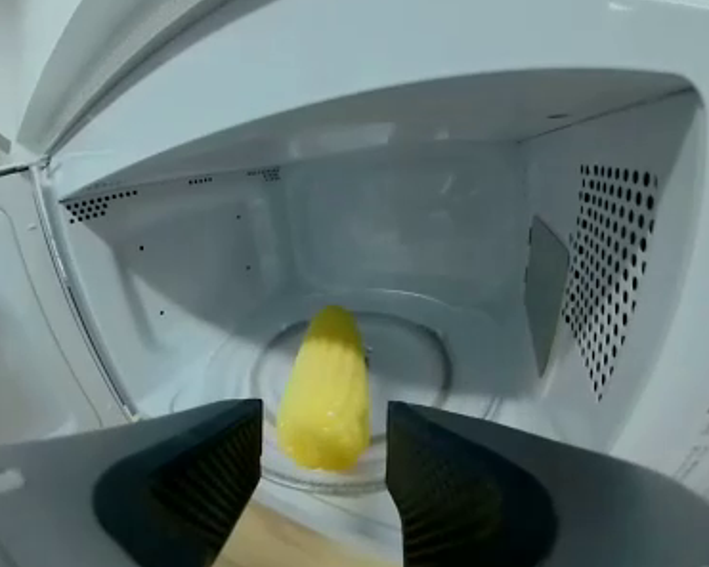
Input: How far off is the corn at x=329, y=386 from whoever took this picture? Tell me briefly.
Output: Looks like 15.7 centimetres.
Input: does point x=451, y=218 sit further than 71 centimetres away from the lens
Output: no
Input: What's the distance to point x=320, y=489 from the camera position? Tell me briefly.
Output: I'd estimate 14.8 centimetres.
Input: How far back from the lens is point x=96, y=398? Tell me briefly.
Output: It's roughly 17.5 centimetres from the lens.
